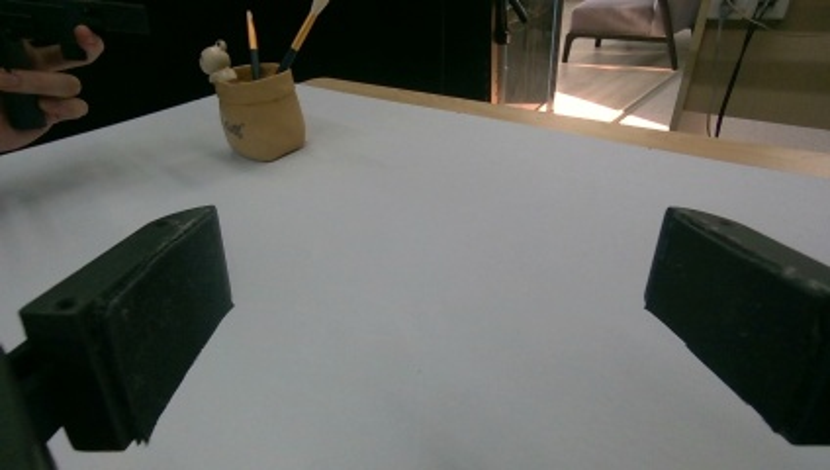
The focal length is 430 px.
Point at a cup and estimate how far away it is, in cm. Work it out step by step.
Pixel: (263, 124)
Endpoints: (221, 122), (299, 102)
Size in pixels = √((299 − 221)² + (122 − 102)²) = 81 px
True size ≈ 7.6 cm
Distance from the camera = focal length × true size ÷ size in pixels = 430 × 7.6 ÷ 81 = 40.3 cm
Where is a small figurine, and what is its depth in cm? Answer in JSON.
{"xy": [214, 59], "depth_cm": 38.6}
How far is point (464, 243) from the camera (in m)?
0.267
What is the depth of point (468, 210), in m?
0.302
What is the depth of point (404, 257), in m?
0.263
